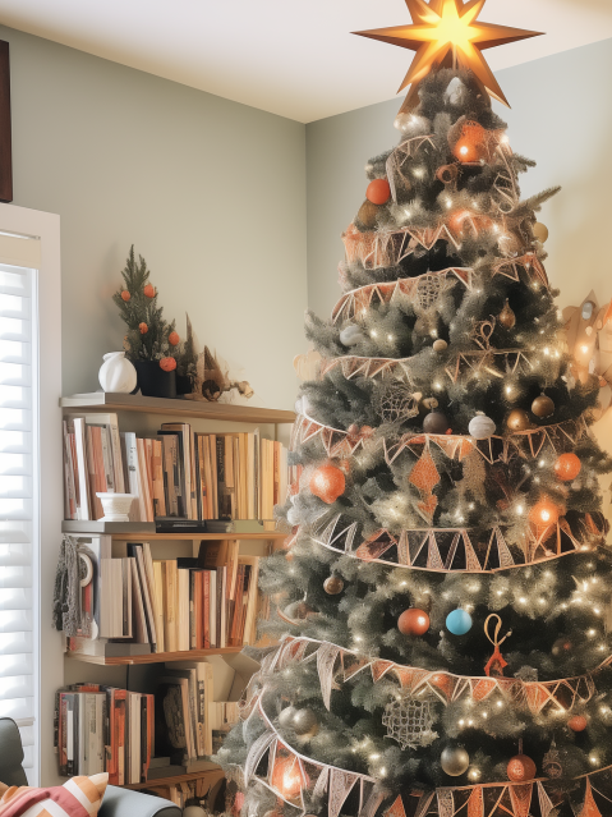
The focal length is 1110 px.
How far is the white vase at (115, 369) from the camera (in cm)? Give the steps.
Edge pixels: (117, 351), (117, 392)
Real size ≈ 13.5 cm
Size in the image = 392 − 351 = 41 px
Depth = focal length × real size / size in the image = 1110 × 13.5 / 41 = 365.5 cm
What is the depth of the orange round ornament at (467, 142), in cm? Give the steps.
Edge pixels: (469, 120), (469, 163)
Real size ≈ 11.8 cm
Size in the image = 163 − 120 = 43 px
Depth = focal length × real size / size in the image = 1110 × 11.8 / 43 = 304.6 cm
